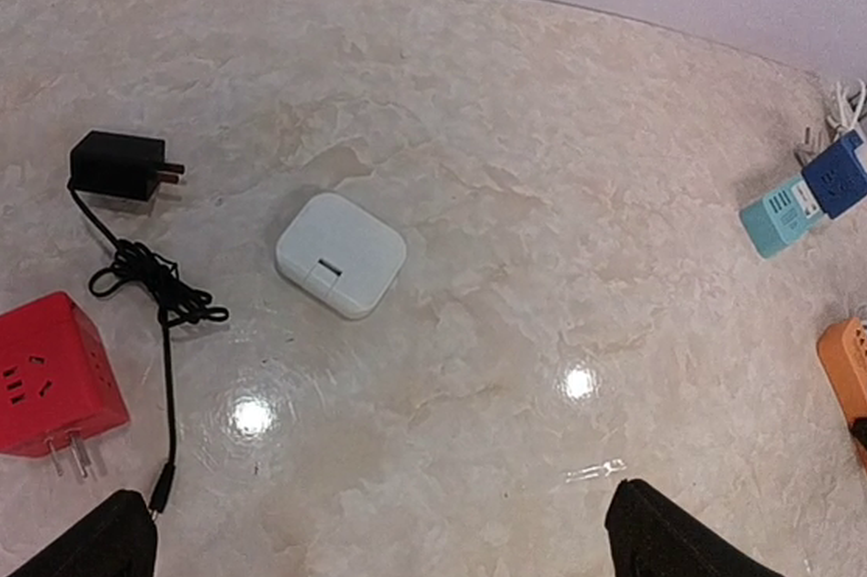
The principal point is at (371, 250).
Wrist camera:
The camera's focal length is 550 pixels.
**Find the displacement vector from the gripper fingertips to the red plug, in cm, with components along the camera axes, x forward, y right, z down.**
(11.2, -14.7, 0.2)

**Relative to the gripper's fingertips, what are the x, y and z of the small white adapter? Camera axes x forward, y right, z down; units cm.**
(21.1, -1.8, -4.7)

